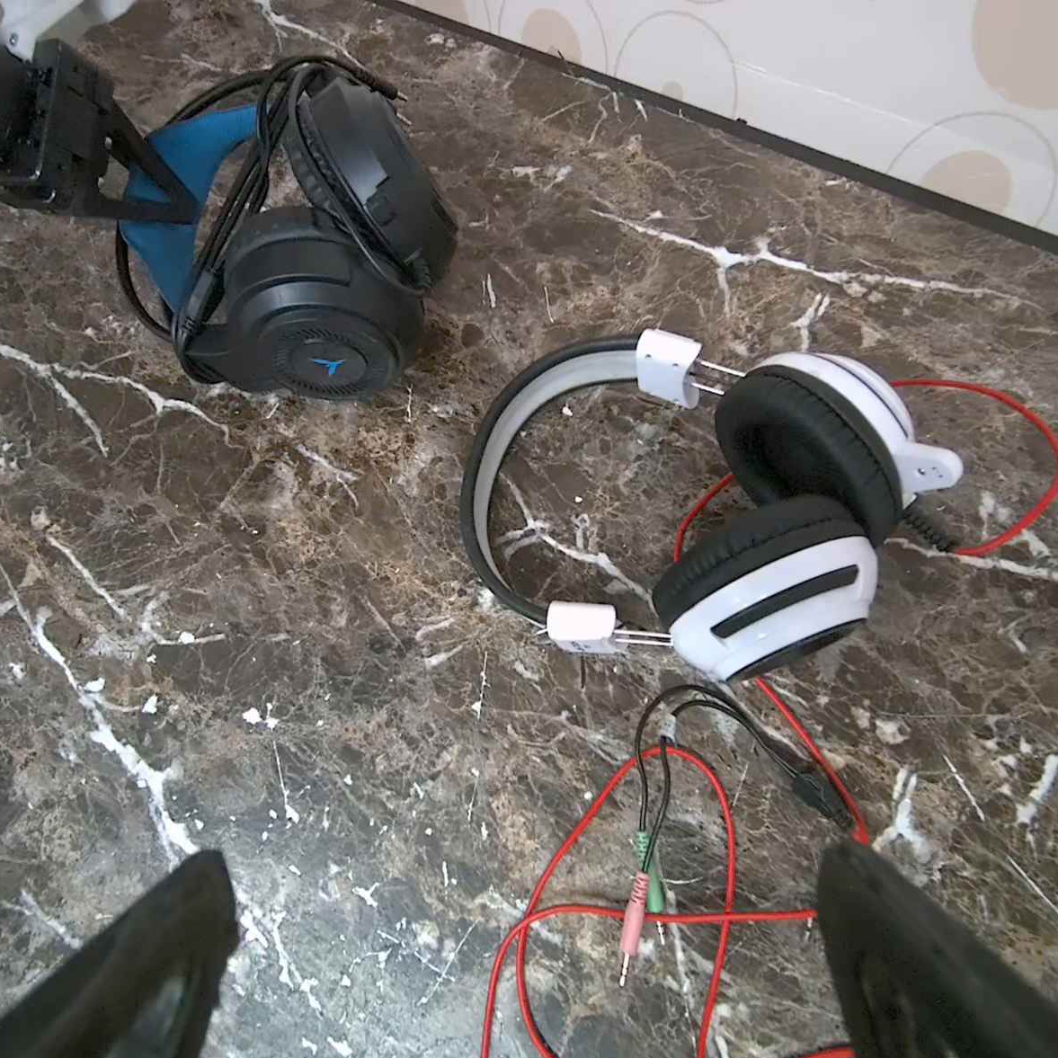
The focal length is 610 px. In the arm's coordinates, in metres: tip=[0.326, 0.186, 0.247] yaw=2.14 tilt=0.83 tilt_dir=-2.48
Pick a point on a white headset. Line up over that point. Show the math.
White headset: pixel (769, 522)
Going straight down, the gripper lands at: (569, 802)
Gap right in the picture ≈ 0.089 m
Gap up in the picture ≈ 0.103 m
Picture right, in the arm's axes = (cos(yaw), sin(yaw)) = (cos(2.14), sin(2.14)) = (-0.539, 0.842)
Picture up, in the arm's axes = (-sin(yaw), cos(yaw)) = (-0.842, -0.539)
Move = gap right · picture right + gap up · picture up = 0.089 · (-0.539, 0.842) + 0.103 · (-0.842, -0.539) = (-0.135, 0.019) m
Target = tip + move = (0.326, 0.186) + (-0.135, 0.019) = (0.191, 0.205) m
Length of the move = √((-0.135)² + 0.019²) = 0.136 m
Already lined up (within 0.02 m)? 0.136 ≥ 0.02, so no
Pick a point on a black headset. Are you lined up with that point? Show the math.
Black headset: pixel (322, 280)
Going straight down, the gripper lands at: (569, 802)
Gap right in the picture ≈ -0.117 m
Gap up in the picture ≈ 0.235 m
Picture right, in the arm's axes = (cos(yaw), sin(yaw)) = (cos(2.14), sin(2.14)) = (-0.539, 0.842)
Picture up, in the arm's axes = (-sin(yaw), cos(yaw)) = (-0.842, -0.539)
Move = gap right · picture right + gap up · picture up = -0.117 · (-0.539, 0.842) + 0.235 · (-0.842, -0.539) = (-0.135, -0.225) m
Target = tip + move = (0.326, 0.186) + (-0.135, -0.225) = (0.191, -0.039) m
Length of the move = √((-0.135)² + (-0.225)²) = 0.262 m
Lined up (within 0.02 m)? 0.262 ≥ 0.02, so no
